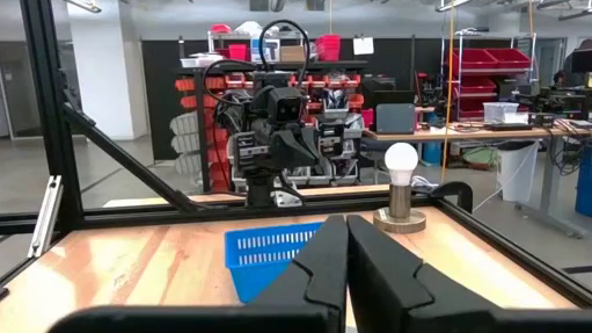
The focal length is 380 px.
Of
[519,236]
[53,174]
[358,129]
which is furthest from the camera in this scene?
[519,236]

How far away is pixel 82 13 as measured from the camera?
4.593 metres

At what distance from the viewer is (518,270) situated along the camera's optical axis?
1.665ft

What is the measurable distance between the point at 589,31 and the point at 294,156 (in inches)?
225.63

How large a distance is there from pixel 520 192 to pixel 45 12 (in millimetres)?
3354

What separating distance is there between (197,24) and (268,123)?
180.52 inches

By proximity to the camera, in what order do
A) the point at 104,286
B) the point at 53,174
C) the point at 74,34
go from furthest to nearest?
1. the point at 74,34
2. the point at 53,174
3. the point at 104,286

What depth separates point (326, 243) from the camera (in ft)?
0.274

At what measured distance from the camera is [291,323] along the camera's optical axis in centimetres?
3.4

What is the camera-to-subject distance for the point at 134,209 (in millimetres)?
765

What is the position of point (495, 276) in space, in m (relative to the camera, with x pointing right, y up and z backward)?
(0.268, -0.148, -0.494)

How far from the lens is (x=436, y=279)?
0.216 feet

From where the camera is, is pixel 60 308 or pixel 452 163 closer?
pixel 60 308

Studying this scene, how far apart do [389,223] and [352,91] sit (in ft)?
5.790

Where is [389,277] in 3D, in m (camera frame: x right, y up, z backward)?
(0.017, -0.020, -0.067)

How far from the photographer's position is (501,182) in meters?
3.172

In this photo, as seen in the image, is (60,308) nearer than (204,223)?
Yes

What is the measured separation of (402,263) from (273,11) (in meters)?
5.055

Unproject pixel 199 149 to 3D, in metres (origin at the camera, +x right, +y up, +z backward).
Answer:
(-0.652, 0.118, -2.586)

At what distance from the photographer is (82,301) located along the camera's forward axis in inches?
18.87

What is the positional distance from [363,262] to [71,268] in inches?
24.05

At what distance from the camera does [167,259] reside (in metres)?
0.586

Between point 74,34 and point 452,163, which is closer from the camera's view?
point 452,163
